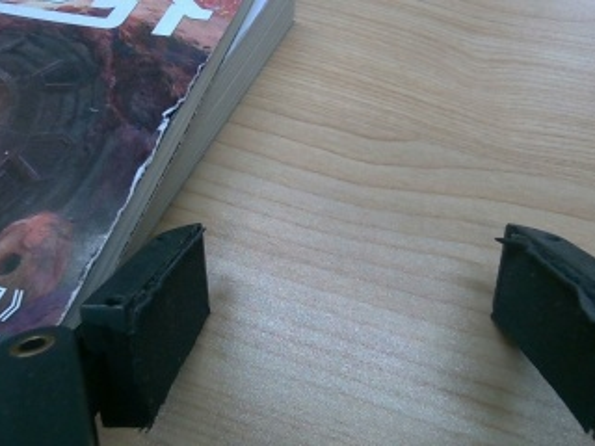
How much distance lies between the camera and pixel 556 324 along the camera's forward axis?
67 mm

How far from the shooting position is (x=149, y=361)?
66mm

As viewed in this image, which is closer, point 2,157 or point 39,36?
point 2,157

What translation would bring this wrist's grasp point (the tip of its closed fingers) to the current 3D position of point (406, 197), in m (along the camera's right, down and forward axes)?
(0.018, -0.014, 0.006)

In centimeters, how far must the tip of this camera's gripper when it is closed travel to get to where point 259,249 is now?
2.5

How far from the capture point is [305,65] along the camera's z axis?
0.147 m

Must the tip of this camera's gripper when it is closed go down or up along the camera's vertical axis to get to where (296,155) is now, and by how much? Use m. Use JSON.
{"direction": "up", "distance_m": 0.028}

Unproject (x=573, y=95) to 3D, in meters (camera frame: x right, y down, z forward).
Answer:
(0.096, -0.044, 0.135)

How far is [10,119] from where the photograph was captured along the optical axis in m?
0.104

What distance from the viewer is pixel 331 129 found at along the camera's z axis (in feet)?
0.433

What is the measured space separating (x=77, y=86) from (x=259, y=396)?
92 millimetres

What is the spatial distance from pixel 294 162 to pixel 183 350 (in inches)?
2.68

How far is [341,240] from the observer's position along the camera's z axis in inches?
4.42

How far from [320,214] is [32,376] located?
7.8 centimetres

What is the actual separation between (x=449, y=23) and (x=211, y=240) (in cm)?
12.6

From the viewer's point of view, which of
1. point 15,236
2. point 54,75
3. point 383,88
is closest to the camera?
point 15,236

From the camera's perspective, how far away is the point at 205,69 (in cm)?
11.2

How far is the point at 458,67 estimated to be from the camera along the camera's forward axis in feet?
0.472

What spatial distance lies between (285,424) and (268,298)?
0.030 m

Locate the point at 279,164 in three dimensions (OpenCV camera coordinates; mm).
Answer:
(-5, -18, 126)

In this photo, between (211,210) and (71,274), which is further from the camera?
(211,210)

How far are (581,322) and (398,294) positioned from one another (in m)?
0.046

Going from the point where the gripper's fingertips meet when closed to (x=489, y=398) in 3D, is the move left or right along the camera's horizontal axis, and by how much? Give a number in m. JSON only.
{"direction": "right", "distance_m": 0.030}

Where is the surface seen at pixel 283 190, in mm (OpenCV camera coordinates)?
(-4, -10, 121)

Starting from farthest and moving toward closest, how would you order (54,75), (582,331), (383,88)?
(383,88), (54,75), (582,331)

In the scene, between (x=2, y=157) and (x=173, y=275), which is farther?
(x=2, y=157)

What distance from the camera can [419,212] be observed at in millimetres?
115
